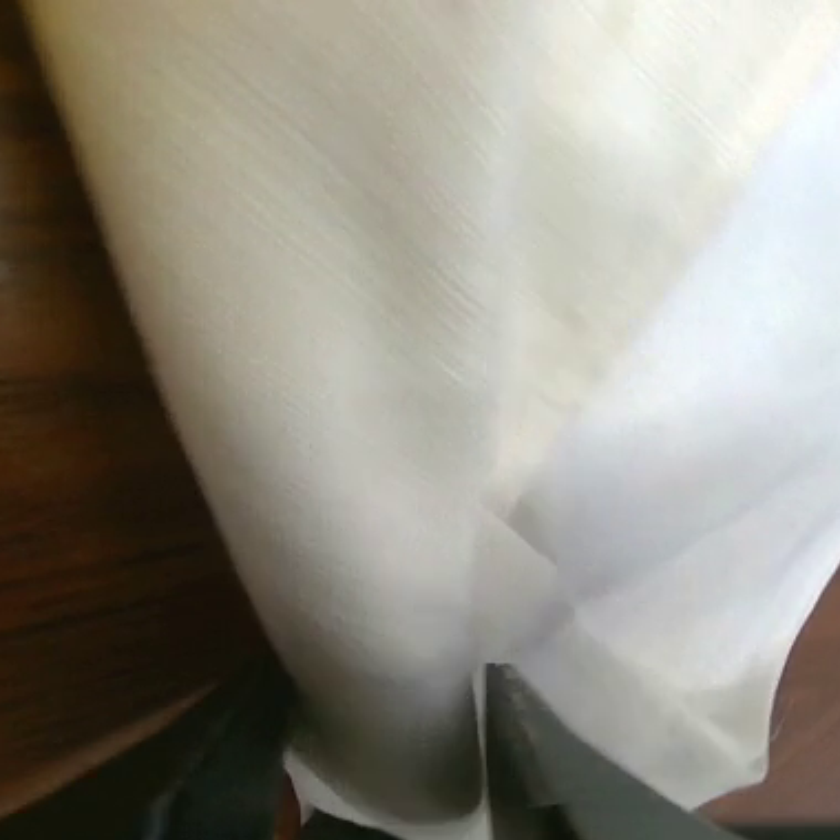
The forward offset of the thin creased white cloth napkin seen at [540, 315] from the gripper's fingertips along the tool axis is 0.05 m.
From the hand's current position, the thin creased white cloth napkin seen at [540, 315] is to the right.
